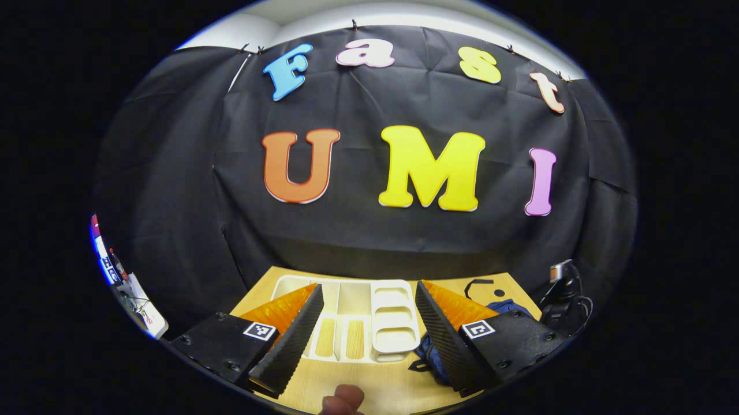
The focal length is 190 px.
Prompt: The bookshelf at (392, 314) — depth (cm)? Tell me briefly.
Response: 33 cm, roughly.

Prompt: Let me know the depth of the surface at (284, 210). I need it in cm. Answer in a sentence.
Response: Its depth is about 62 cm.

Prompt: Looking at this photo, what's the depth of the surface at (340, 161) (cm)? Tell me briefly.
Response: Approximately 56 cm.

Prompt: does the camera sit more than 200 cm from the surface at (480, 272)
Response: no

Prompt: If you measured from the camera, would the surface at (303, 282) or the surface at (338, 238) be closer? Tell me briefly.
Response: The surface at (303, 282).

